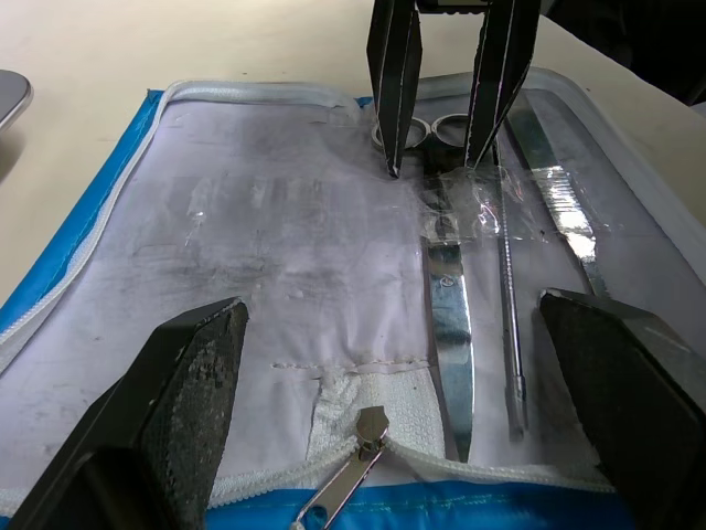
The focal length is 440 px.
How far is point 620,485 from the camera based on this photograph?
6.9cm

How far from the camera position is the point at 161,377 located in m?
0.062

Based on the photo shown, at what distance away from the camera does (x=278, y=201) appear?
13.7 centimetres

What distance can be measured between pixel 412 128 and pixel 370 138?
0.016 meters

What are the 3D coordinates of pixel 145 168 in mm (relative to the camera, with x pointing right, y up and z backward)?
(-77, 35, -159)

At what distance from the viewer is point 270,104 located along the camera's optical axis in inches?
7.24

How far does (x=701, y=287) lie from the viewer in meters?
0.103

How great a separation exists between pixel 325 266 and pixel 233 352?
37 mm

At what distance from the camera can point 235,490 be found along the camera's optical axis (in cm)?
7.9

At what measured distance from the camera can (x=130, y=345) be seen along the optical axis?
4.07 inches

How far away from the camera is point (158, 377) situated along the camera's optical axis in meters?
0.062

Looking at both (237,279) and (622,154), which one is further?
(622,154)

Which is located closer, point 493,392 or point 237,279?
point 493,392

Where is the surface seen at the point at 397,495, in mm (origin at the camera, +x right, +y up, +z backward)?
(8, -42, -78)

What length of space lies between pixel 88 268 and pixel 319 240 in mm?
67

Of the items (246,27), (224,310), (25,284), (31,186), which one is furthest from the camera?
(246,27)

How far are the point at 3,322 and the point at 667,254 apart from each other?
0.171 m

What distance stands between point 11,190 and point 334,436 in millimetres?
167

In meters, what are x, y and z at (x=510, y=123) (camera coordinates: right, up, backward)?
(0.057, 0.052, -0.159)

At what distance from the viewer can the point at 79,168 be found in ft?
0.563

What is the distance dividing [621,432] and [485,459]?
0.077 feet

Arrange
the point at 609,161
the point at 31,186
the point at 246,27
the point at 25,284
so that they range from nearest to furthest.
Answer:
the point at 25,284, the point at 609,161, the point at 31,186, the point at 246,27

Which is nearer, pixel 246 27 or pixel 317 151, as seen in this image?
pixel 317 151
